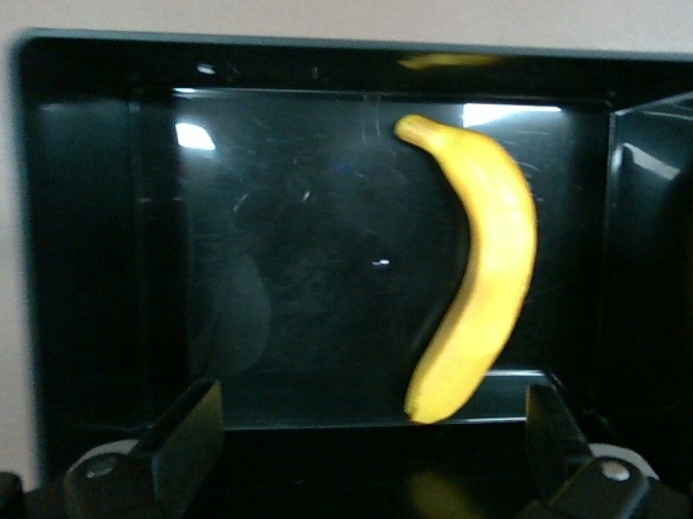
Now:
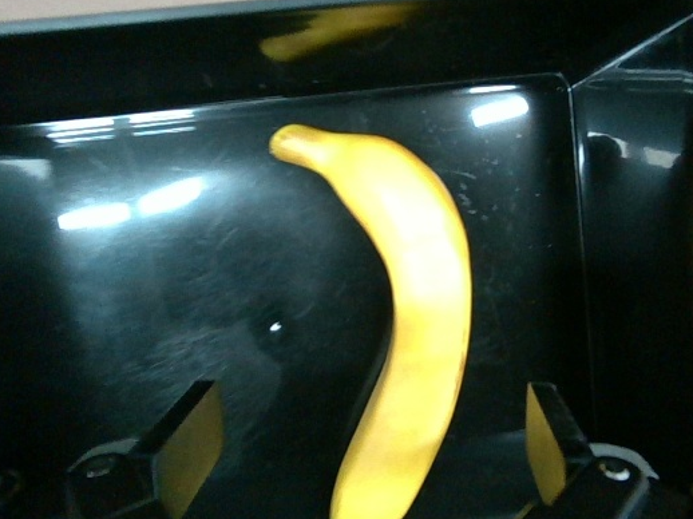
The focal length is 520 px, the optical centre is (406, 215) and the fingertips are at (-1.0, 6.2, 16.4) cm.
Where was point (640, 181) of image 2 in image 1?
[658, 188]
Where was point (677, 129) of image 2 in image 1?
[691, 156]
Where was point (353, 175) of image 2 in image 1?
[461, 158]
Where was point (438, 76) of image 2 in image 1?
[521, 93]
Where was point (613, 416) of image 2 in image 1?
[610, 359]
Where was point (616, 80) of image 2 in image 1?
[650, 114]
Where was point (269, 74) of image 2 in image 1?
[400, 76]
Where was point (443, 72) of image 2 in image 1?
[525, 91]
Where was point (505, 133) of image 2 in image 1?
[562, 139]
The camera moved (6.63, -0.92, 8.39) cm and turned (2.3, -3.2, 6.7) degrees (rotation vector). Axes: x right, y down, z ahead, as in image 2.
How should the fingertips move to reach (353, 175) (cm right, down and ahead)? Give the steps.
Match in image 1: (461, 158)
Lens distortion: small
With the camera's turn undone = (461, 158) rotated by (-2.3, 3.2, -6.7) degrees = (484, 171)
Disparity in x = 484 - 353 = 131 px
Pixels from centre = 484 - 406 = 78 px
Depth = (focal length * move right - pixels from centre * move ahead) / disparity = (520 * 6.63 - 78 * 8.39) / 131 = (3447.6 - 654.42) / 131 = 2793.18 / 131 = 21.3 cm
Right of the camera = (x - centre x) * depth / focal length = (353 - 406) * 21.3 / 520 = -2.2 cm
Down from the camera = (y - centre y) * depth / focal length = (175 - 215) * 21.3 / 520 = -1.6 cm
Offset = (right, down, depth) - fingertips = (-2.2, -1.6, 21.3) - (-1.0, 6.2, 16.4) = (-1.2, -7.8, 4.9) cm
Between the fingers? no
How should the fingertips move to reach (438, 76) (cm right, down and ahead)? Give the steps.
Match in image 1: (521, 93)
Lens distortion: small
With the camera's turn undone = (521, 93) rotated by (-2.3, 3.2, -6.7) degrees = (537, 99)
Disparity in x = 537 - 438 = 99 px
Pixels from centre = 537 - 406 = 131 px
Depth = (focal length * move right - pixels from centre * move ahead) / disparity = (520 * 6.63 - 131 * 8.39) / 99 = (3447.6 - 1099.09) / 99 = 2348.51 / 99 = 23.7 cm
Right of the camera = (x - centre x) * depth / focal length = (438 - 406) * 23.7 / 520 = 1.5 cm
Down from the camera = (y - centre y) * depth / focal length = (76 - 215) * 23.7 / 520 = -6.3 cm
Offset = (right, down, depth) - fingertips = (1.5, -6.3, 23.7) - (-1.0, 6.2, 16.4) = (2.5, -12.5, 7.3) cm
Between the fingers? no
